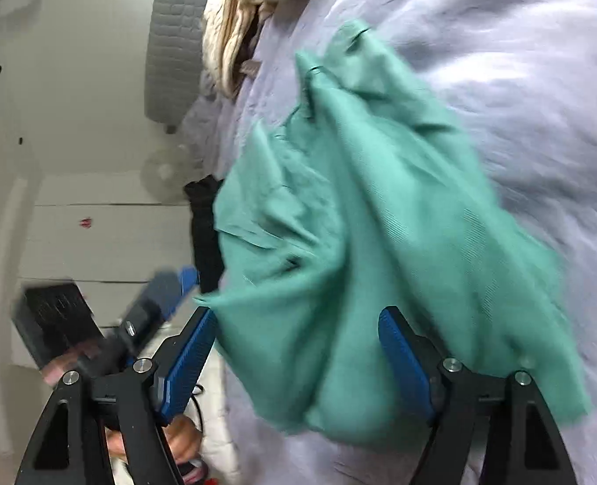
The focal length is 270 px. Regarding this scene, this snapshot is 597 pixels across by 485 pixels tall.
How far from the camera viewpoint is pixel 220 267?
0.660 metres

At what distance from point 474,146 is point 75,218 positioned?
237.0 centimetres

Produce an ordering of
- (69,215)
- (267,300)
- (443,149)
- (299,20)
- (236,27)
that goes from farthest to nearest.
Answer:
(69,215), (236,27), (299,20), (267,300), (443,149)

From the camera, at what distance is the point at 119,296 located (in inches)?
64.58

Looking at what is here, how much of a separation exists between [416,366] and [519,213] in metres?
0.063

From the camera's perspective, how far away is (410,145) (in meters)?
0.110

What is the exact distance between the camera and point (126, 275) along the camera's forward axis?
168.6cm

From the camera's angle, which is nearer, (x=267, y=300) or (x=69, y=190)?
(x=267, y=300)

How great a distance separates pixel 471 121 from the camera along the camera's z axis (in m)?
0.086

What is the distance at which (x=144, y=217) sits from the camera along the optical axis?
1.863 m

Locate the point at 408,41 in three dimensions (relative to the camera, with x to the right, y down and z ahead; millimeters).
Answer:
(60, -110, 110)

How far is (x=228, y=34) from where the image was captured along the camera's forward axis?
18.29 inches

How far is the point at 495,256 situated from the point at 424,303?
1.34 inches

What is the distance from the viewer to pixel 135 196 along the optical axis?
185.9 cm

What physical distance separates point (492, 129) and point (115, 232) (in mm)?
2209

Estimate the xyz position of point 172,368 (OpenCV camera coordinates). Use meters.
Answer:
(-0.040, 0.040, 0.073)

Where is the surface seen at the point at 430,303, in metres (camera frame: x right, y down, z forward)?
(0.050, 0.023, 0.094)

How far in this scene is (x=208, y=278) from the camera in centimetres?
70.4

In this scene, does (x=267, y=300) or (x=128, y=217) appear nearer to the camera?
(x=267, y=300)

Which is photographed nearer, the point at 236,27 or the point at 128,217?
the point at 236,27

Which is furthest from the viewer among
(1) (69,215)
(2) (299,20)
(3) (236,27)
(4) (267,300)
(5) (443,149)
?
(1) (69,215)

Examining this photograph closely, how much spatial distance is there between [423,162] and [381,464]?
195mm

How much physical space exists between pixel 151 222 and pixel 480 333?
2.169 metres
